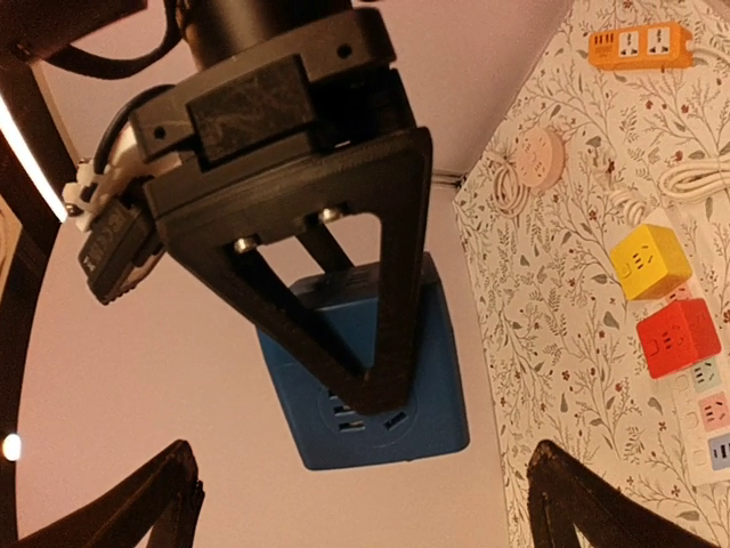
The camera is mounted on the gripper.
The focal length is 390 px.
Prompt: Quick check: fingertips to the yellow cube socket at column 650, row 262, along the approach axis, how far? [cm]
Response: Close to 21.6 centimetres.

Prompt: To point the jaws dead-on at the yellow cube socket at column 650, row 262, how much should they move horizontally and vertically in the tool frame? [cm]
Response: Move the gripper 27.5 centimetres right and 3.5 centimetres down.

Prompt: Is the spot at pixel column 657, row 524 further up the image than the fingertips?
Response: No.

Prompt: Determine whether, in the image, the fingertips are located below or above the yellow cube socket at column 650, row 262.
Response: The fingertips appear below the yellow cube socket at column 650, row 262 in the image.

